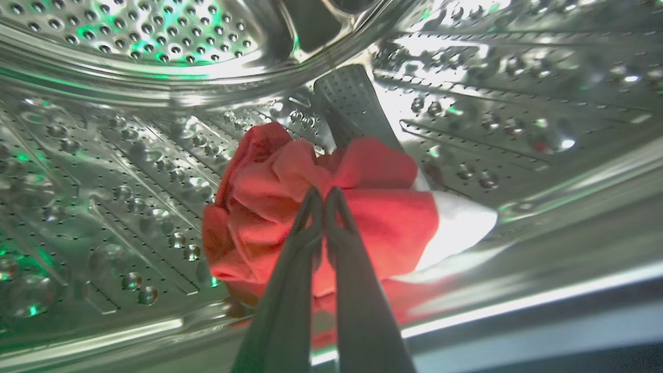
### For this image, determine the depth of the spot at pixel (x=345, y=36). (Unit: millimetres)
roughly 296 mm

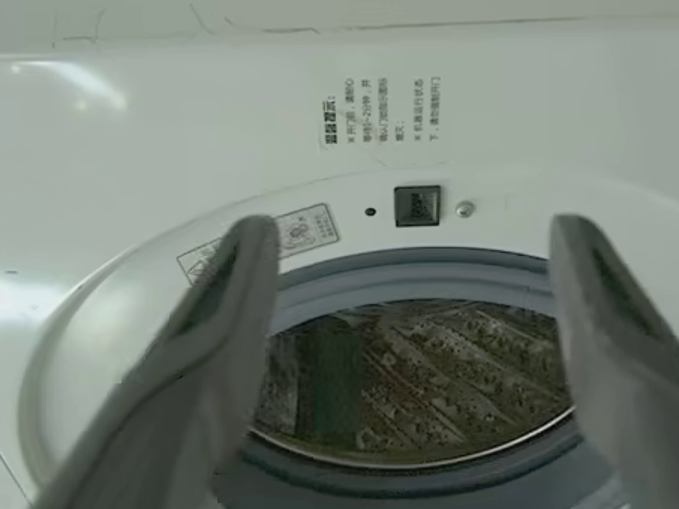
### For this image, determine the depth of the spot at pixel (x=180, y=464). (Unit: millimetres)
roughly 79 mm

